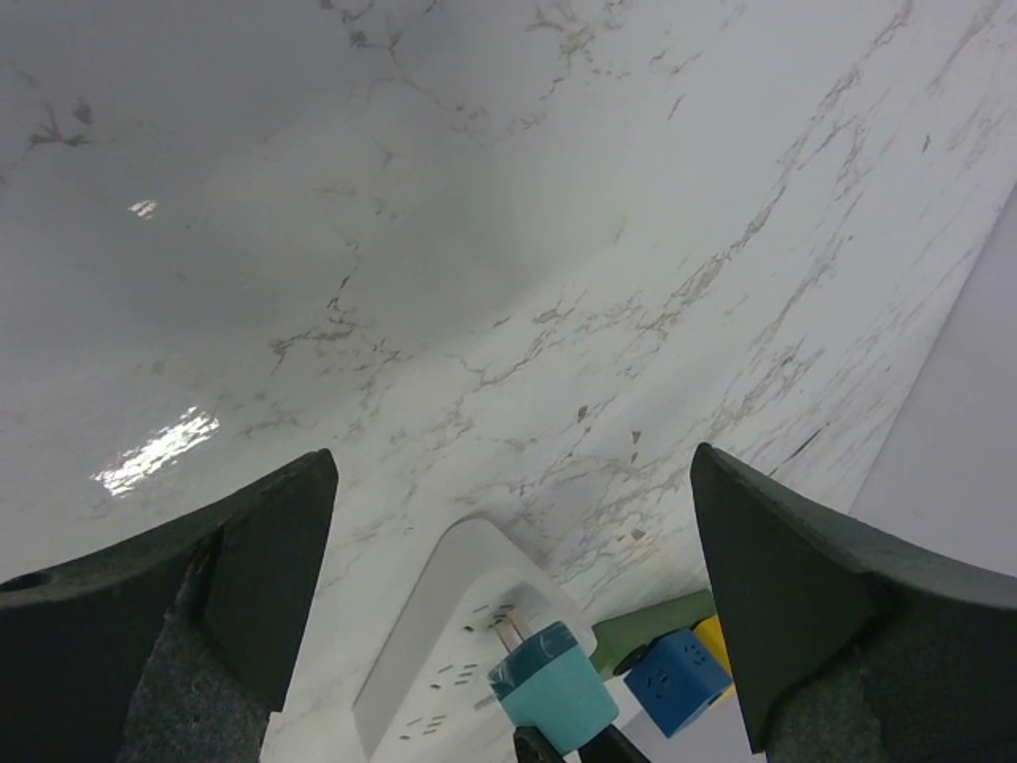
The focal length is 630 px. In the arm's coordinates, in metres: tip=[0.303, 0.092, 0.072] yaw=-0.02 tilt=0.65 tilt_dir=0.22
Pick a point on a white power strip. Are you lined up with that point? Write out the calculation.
White power strip: pixel (425, 690)
Spot straight below the gripper: (383, 328)
Error right in the picture ≈ -0.021 m (measured parallel to the ground, though from here the point appears right of the landing spot)
Error up in the picture ≈ -0.187 m
Picture right, in the arm's axes = (cos(yaw), sin(yaw)) = (cos(-0.02), sin(-0.02)) = (1.000, -0.020)
Picture up, in the arm's axes = (-sin(yaw), cos(yaw)) = (0.020, 1.000)
Move = error right × picture right + error up × picture up = -0.021 × (1.000, -0.020) + (-0.187) × (0.020, 1.000) = (-0.025, -0.187) m
Goal = tip + move = (0.303, 0.092) + (-0.025, -0.187) = (0.278, -0.095) m
Distance to move = √((-0.025)² + (-0.187)²) = 0.189 m
Lined up (within 0.02 m)? 0.189 ≥ 0.02, so no
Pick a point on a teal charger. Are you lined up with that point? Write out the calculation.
Teal charger: pixel (549, 687)
Spot straight below the gripper: (383, 328)
Error right in the picture ≈ 0.016 m
Error up in the picture ≈ -0.149 m
Picture right, in the arm's axes = (cos(yaw), sin(yaw)) = (cos(-0.02), sin(-0.02)) = (1.000, -0.020)
Picture up, in the arm's axes = (-sin(yaw), cos(yaw)) = (0.020, 1.000)
Move = error right × picture right + error up × picture up = 0.016 × (1.000, -0.020) + (-0.149) × (0.020, 1.000) = (0.013, -0.149) m
Goal = tip + move = (0.303, 0.092) + (0.013, -0.149) = (0.316, -0.057) m
Distance to move = √(0.013² + (-0.149)²) = 0.150 m
Lined up (within 0.02 m)? 0.150 ≥ 0.02, so no
